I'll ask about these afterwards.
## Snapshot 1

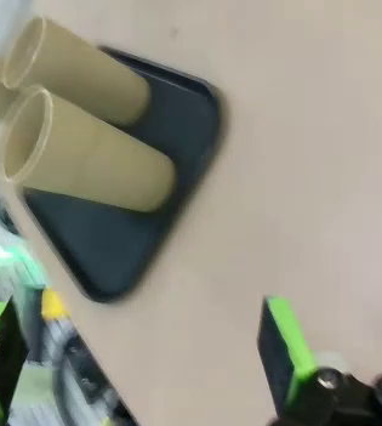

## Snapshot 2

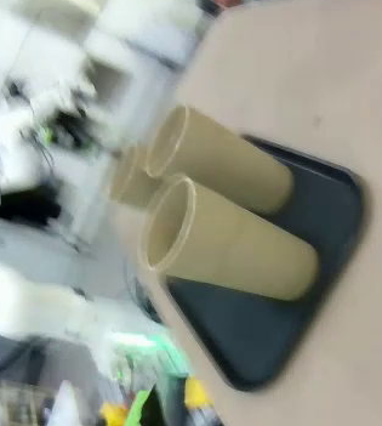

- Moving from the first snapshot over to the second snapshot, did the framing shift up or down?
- up
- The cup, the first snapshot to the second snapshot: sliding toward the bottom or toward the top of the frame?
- toward the bottom
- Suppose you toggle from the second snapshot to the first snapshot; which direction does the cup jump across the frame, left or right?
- left
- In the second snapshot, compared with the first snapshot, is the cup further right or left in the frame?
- right
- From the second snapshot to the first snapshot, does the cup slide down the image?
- no
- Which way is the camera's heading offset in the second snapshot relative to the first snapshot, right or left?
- left
